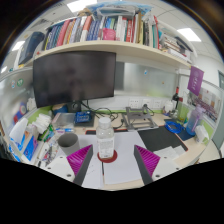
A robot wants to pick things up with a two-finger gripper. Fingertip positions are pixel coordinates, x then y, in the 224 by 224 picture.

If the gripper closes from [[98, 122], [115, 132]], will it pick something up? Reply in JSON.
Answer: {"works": true}

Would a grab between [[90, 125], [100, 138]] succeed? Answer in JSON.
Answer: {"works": false, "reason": "misses"}

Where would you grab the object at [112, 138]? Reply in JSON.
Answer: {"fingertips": [[94, 132], [116, 124]]}

